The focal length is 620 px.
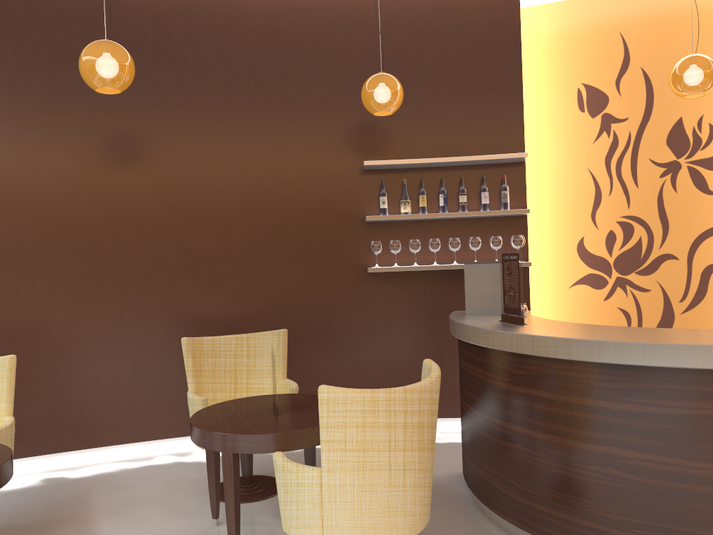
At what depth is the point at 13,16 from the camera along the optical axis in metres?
4.59

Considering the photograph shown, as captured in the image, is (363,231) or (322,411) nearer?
(322,411)

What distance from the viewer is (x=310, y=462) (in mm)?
3726

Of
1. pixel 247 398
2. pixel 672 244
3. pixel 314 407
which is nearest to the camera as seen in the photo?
pixel 314 407

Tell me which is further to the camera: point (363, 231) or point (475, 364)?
point (363, 231)

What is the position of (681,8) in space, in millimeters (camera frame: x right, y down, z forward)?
(2825, -2256, 5370)

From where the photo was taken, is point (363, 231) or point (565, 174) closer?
point (363, 231)

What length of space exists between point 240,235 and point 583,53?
11.6 ft

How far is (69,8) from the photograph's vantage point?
473 centimetres

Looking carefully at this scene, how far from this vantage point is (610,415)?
2.73 meters

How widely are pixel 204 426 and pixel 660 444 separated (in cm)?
212

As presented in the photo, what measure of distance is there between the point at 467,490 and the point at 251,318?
223cm

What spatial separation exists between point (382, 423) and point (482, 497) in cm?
143

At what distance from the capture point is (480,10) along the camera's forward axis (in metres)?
5.16

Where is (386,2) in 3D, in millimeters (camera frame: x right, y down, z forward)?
(256, -2241, 5222)

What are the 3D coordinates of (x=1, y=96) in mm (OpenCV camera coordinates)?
(-2617, -1261, 4555)

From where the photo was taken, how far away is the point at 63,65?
4.71 m

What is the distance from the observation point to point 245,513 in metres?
3.69

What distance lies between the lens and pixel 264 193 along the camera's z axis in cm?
515

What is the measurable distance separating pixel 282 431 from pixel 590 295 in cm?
376

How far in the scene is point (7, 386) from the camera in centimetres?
354

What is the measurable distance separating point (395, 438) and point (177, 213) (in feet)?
10.6

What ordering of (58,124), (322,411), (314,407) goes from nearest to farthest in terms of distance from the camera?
(322,411), (314,407), (58,124)
